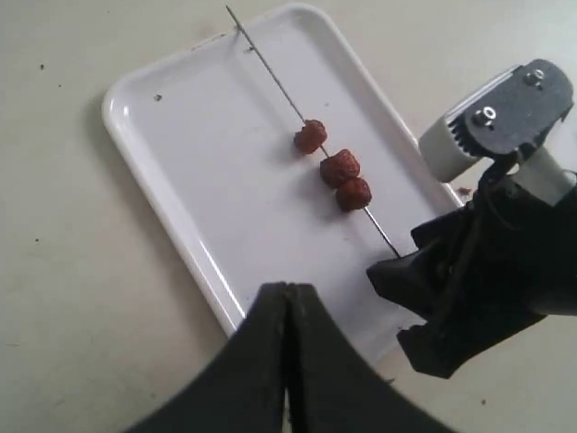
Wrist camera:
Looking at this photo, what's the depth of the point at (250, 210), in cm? 32.7
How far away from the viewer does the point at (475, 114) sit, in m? 0.179
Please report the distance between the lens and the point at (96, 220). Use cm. 31.0
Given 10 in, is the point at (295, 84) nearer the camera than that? Nope.
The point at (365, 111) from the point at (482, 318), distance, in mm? 201
